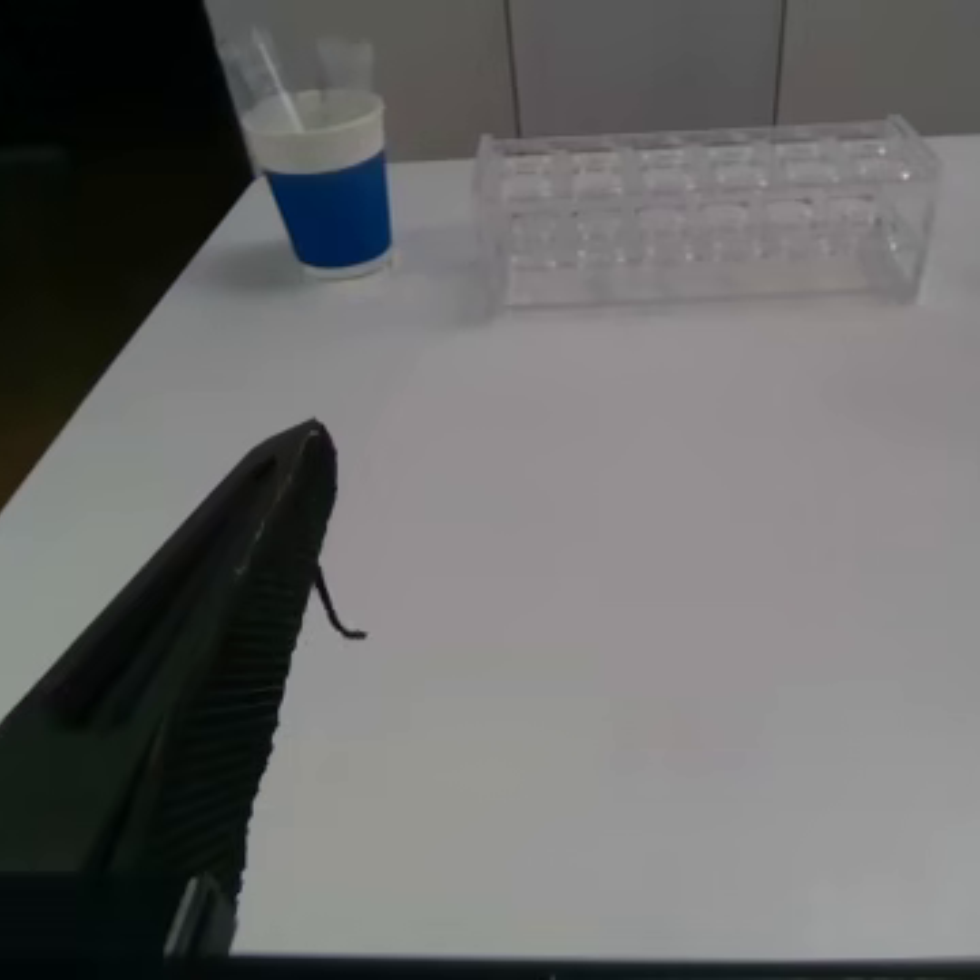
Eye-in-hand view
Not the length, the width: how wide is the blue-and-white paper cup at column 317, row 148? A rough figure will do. 63 mm
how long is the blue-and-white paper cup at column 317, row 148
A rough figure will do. 105 mm
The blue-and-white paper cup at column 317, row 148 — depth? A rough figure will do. 475 mm
